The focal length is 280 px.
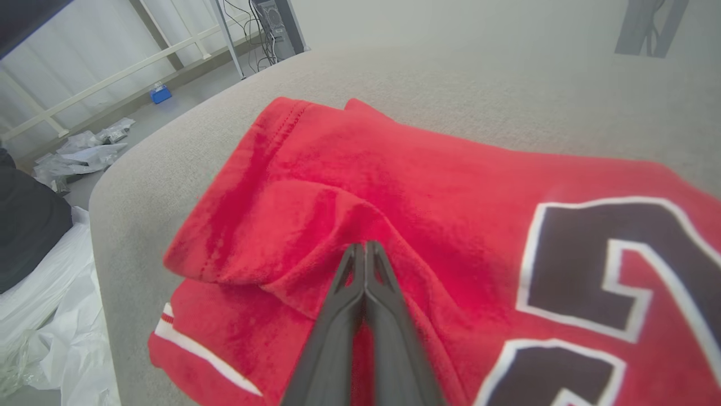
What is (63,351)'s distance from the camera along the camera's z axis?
54.8 centimetres

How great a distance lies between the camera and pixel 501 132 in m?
0.189

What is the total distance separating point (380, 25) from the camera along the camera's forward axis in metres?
0.748

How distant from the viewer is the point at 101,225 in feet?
0.952

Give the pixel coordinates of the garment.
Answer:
(428, 186)

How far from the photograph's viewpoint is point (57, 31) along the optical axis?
121.9 centimetres

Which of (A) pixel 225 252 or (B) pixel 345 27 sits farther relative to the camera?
(B) pixel 345 27

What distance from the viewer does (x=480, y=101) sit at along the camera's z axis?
228 mm

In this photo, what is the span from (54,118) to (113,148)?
1.423 feet

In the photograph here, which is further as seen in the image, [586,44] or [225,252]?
[586,44]

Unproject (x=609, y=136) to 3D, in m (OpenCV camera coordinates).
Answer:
(0.148, -0.053, 0.161)

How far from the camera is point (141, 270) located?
0.716 ft

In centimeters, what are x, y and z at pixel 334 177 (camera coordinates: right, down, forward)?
(-1.2, -2.2, 12.7)

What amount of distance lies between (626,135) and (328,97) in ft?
0.893

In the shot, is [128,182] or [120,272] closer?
[120,272]

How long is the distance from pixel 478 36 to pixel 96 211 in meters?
0.735

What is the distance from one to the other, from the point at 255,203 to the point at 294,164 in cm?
2.5

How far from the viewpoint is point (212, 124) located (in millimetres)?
386
